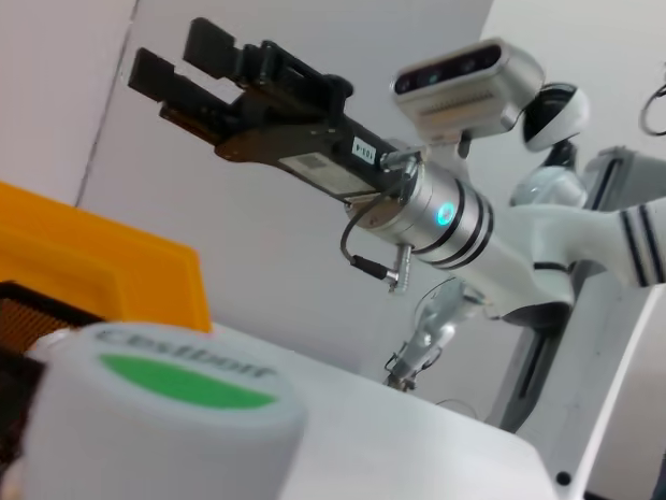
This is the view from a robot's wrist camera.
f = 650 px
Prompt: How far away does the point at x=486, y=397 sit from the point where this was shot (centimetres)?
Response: 253.9 centimetres

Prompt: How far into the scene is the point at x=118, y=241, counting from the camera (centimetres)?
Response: 49.3 centimetres

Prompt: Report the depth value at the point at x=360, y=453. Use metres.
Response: 0.540 metres

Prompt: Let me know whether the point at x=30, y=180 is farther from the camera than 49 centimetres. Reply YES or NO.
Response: YES

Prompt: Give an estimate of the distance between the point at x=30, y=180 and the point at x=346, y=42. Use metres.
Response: 0.388 metres

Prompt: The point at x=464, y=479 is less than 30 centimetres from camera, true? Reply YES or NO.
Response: NO

